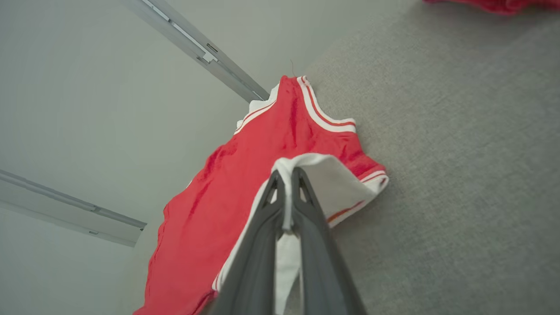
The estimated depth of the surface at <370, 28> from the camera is 26.1 centimetres.
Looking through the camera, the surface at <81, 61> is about 63.6 centimetres away.
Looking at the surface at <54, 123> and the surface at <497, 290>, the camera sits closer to the surface at <497, 290>.
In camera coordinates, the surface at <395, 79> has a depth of 19.3 centimetres.
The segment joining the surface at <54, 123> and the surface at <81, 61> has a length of 30.2 centimetres.
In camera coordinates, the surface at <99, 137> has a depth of 82.1 centimetres.
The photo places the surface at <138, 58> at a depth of 65.0 centimetres.
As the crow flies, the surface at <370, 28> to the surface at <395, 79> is 11.0 centimetres.
